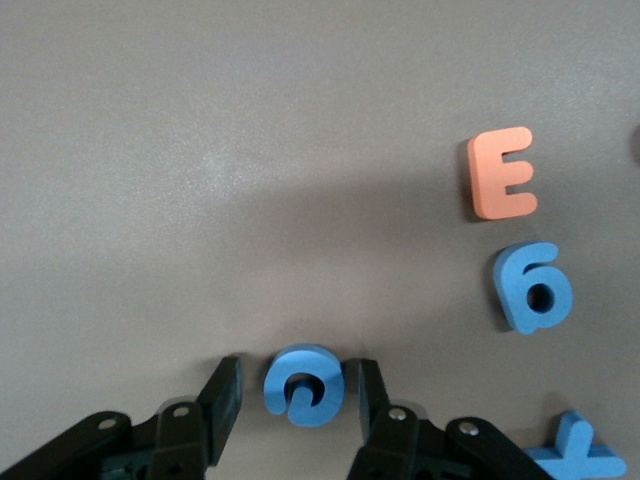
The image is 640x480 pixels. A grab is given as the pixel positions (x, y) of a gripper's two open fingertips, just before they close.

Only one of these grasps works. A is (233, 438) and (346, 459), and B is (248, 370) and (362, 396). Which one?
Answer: B

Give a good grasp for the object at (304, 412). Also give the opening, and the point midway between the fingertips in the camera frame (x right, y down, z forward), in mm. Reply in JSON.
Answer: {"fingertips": [[241, 372], [370, 391]], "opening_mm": 53, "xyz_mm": [-7, 56, 157]}

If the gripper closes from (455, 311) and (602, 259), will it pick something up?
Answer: Yes

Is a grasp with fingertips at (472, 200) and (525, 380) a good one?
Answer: No

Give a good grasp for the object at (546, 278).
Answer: [[469, 304], [586, 263]]

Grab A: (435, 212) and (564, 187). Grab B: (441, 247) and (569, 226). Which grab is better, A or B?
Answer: A

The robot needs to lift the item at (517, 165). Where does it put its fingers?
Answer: [[439, 183], [555, 167]]

